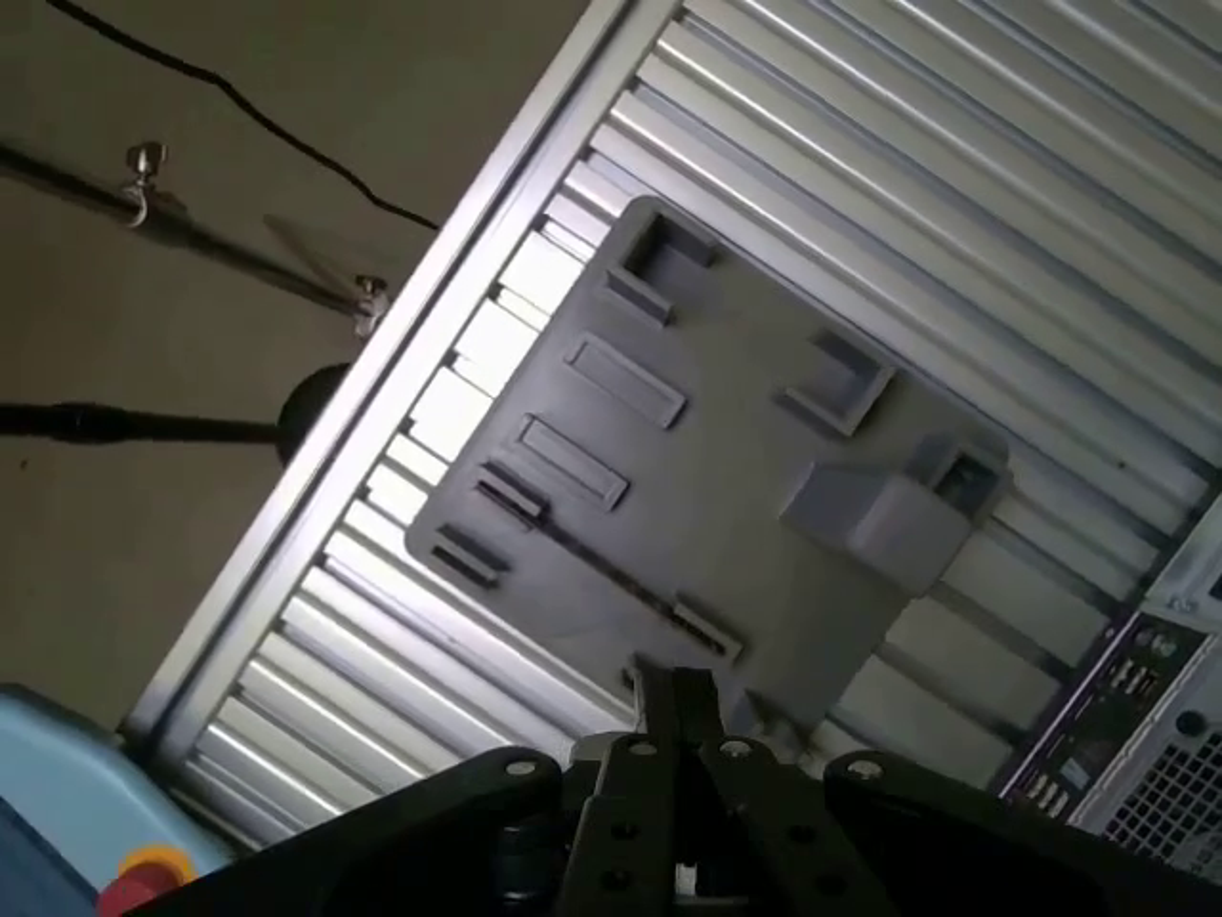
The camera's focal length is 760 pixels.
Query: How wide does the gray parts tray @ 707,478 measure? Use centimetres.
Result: 21.4
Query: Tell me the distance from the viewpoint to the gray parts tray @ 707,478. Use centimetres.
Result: 35.7
